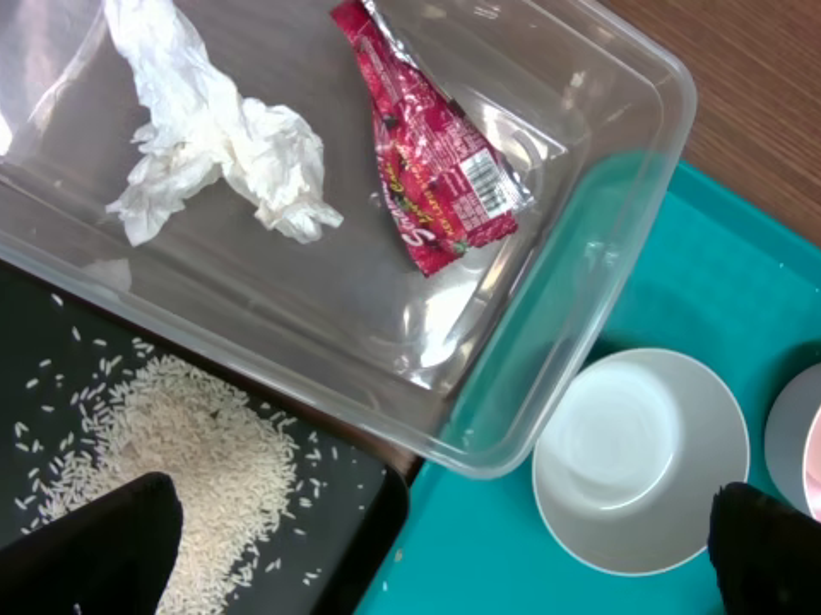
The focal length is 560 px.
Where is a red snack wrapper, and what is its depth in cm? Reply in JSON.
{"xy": [452, 188], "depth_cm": 28.3}
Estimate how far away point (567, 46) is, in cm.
24.2
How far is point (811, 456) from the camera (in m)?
0.326
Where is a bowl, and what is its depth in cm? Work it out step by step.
Pixel: (642, 450)
Edge pixels: (581, 561), (699, 363)
Size in the image = √((699 - 581)² + (561 - 363)²) = 230 px
True size ≈ 12.3 cm
Depth = focal length × true size / size in the image = 560 × 12.3 / 230 = 29.9 cm
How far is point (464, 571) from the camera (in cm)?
32.3
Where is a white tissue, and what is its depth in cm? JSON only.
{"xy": [216, 135], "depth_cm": 23.9}
